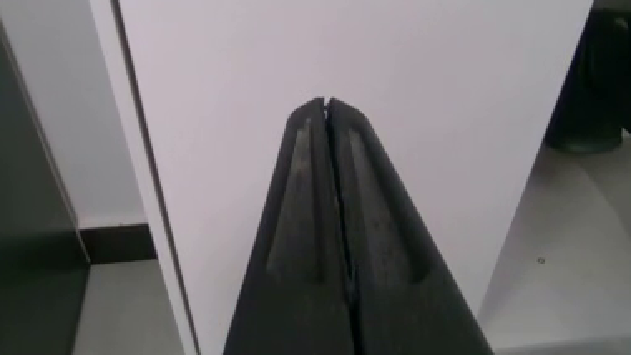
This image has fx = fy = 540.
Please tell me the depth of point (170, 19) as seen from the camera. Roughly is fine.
around 26 cm
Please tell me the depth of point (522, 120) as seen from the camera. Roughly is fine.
around 33 cm
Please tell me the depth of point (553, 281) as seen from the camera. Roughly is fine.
around 57 cm
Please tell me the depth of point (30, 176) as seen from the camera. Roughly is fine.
around 55 cm
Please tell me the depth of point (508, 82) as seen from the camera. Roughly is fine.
around 31 cm
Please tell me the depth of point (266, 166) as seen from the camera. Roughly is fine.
around 33 cm
